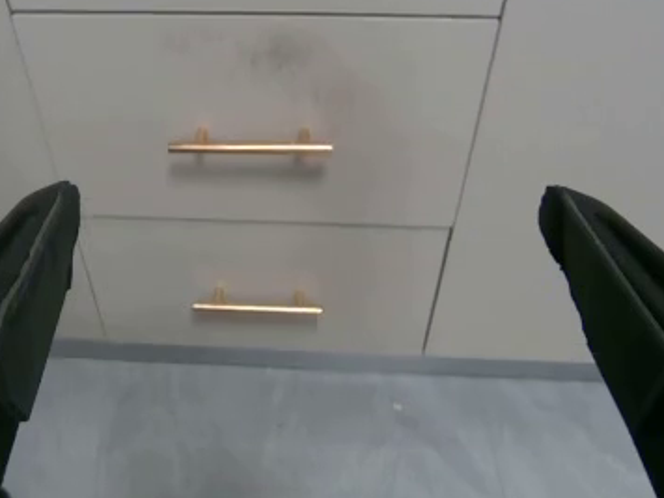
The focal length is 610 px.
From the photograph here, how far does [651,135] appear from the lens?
21.33 inches

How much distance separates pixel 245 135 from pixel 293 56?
8.8 centimetres

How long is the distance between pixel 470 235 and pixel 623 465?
1.234 ft

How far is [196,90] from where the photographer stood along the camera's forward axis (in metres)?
0.507

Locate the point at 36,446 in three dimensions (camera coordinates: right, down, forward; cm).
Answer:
(-37.7, 25.3, 75.6)

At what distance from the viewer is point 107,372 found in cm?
83.4

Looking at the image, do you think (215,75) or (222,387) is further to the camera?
(222,387)

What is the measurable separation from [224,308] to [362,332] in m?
0.164

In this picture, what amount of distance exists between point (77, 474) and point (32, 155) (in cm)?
40.7

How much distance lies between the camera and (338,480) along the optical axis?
2.425 feet

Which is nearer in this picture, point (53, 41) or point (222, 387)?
point (53, 41)

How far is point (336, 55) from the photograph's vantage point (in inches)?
19.12

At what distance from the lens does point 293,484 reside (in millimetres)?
735

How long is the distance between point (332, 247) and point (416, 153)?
134 millimetres

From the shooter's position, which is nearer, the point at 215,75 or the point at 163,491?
the point at 215,75

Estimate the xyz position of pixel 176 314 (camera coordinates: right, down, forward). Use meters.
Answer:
(-0.184, 0.077, 0.708)

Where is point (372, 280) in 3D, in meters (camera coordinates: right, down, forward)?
(0.040, 0.033, 0.658)

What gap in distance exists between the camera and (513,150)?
1.799 feet

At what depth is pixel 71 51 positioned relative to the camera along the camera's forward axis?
0.481 metres

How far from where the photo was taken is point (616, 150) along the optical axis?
0.551 metres

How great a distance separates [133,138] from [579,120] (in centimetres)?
38.7
